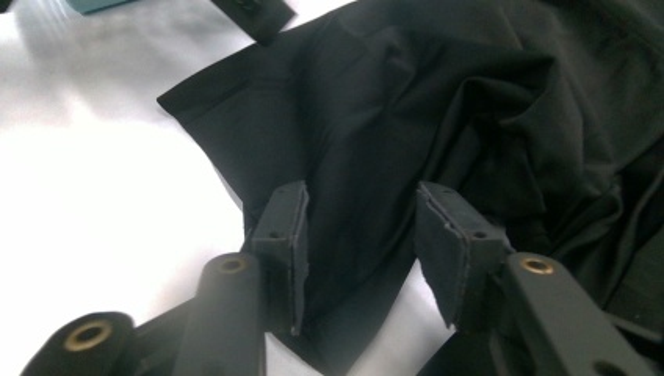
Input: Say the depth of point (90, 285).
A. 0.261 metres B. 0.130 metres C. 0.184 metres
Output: B. 0.130 metres
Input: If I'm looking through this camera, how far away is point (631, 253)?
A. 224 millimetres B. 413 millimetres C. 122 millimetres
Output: C. 122 millimetres
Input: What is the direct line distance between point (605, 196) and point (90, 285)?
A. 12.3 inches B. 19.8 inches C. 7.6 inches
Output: C. 7.6 inches
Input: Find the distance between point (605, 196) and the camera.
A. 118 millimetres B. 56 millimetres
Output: A. 118 millimetres
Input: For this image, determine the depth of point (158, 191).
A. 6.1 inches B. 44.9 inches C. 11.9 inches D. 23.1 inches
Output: A. 6.1 inches
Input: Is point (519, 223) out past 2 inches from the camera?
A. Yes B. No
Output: A. Yes
